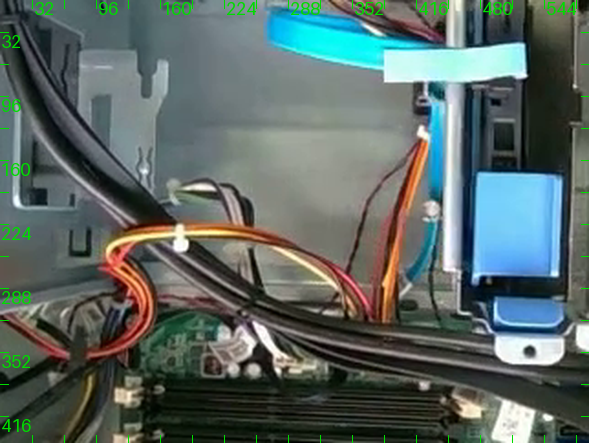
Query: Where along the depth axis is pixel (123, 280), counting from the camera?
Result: 29.8 cm
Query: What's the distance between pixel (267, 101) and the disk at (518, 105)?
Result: 18.6 cm
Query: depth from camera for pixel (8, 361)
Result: 36.9 cm
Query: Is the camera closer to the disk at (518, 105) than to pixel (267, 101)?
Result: Yes
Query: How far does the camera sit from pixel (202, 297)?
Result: 33.0 cm
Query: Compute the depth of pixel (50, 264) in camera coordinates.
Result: 29.0 cm
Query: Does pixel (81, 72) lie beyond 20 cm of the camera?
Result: Yes
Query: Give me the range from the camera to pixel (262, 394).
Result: 33.0 cm
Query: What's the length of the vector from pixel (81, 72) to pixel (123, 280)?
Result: 8.6 cm
